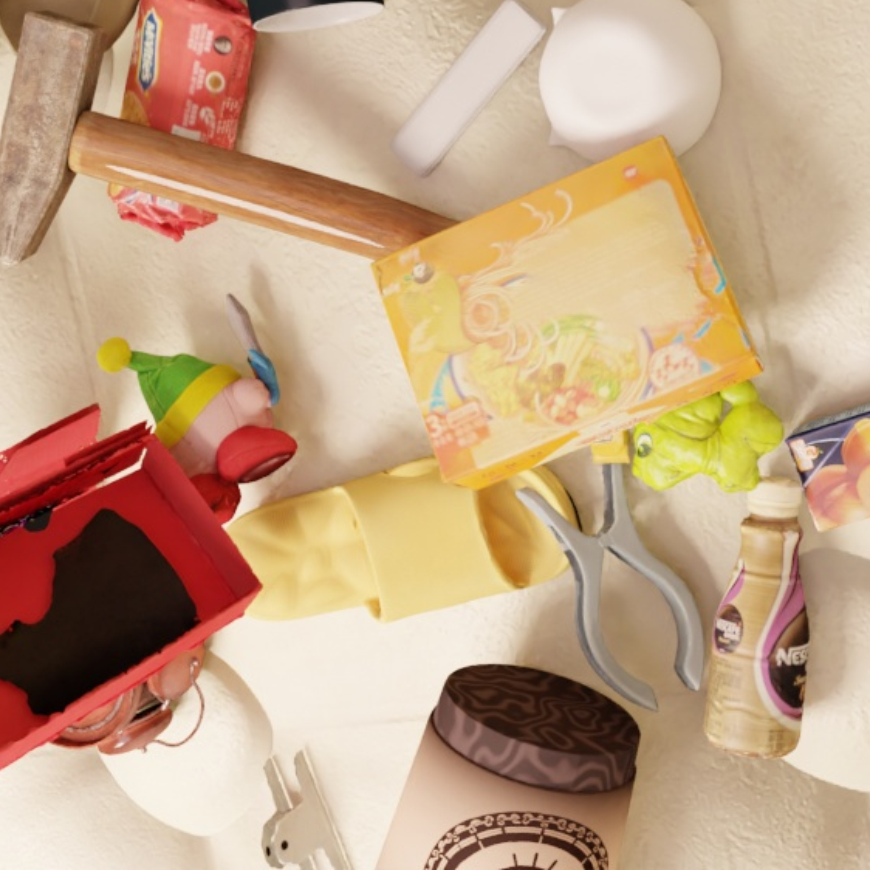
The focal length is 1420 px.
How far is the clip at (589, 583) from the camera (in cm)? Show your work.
Edges: (601, 464), (698, 689)
Actual size across the line of sight ≈ 15.4 cm
Apparent size = sqrt((698 - 601)^2 + (689 - 464)^2) = 245 px
Distance = focal length * actual size / apparent size = 1420 * 15.4 / 245 = 89.3 cm
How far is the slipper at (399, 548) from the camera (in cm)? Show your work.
Edges: (255, 575), (570, 498)
Actual size across the line of sight ≈ 21.5 cm
Apparent size = sqrt((570 - 255)^2 + (575 - 498)^2) = 324 px
Distance = focal length * actual size / apparent size = 1420 * 21.5 / 324 = 94.2 cm
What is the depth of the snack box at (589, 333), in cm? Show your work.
Edges: (410, 383), (717, 256)
Actual size across the line of sight ≈ 20.0 cm
Apparent size = sqrt((717 - 410)^2 + (383 - 256)^2) = 332 px
Distance = focal length * actual size / apparent size = 1420 * 20.0 / 332 = 85.5 cm
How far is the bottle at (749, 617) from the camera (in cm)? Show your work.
Edges: (777, 476), (749, 756)
Actual size across the line of sight ≈ 17.3 cm
Apparent size = sqrt((777 - 749)^2 + (756 - 476)^2) = 281 px
Distance = focal length * actual size / apparent size = 1420 * 17.3 / 281 = 87.4 cm
